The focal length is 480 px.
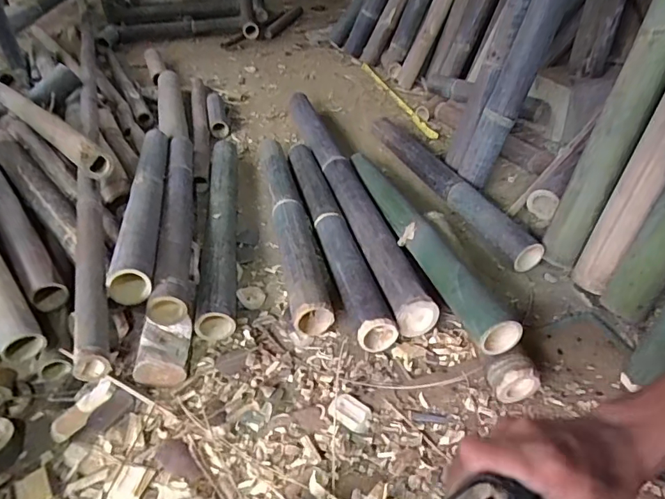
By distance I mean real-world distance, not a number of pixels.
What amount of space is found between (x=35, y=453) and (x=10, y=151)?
28.09 inches

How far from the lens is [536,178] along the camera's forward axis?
3.616 feet

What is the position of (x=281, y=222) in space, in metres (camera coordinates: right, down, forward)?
(-0.100, -0.053, 0.939)

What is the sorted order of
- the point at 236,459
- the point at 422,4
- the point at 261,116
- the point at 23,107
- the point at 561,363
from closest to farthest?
the point at 236,459, the point at 561,363, the point at 23,107, the point at 261,116, the point at 422,4

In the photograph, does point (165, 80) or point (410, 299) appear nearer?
point (410, 299)

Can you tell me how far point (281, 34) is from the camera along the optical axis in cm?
223.8

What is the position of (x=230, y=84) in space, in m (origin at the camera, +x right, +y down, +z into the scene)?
(-0.366, -0.592, 1.733)

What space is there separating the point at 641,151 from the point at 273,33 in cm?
185.7

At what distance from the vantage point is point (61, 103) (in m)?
1.39

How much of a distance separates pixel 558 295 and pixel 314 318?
430 millimetres

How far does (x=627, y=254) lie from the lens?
77.6 centimetres

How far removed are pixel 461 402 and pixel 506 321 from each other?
13.6cm

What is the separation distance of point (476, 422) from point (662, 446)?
1.088 feet

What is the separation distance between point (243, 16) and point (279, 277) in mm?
1681

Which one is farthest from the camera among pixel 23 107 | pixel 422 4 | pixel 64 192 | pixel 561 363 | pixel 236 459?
pixel 422 4

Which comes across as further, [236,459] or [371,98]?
[371,98]

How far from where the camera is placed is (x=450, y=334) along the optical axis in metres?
0.77

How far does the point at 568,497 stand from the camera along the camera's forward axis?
0.29m

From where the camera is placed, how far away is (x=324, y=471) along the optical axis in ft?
1.94

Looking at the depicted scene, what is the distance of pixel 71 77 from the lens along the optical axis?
1.39 meters

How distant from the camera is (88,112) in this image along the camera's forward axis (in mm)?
1259

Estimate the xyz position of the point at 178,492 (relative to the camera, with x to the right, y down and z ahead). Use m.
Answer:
(-0.179, 0.282, 0.562)

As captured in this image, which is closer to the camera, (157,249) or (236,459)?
(236,459)
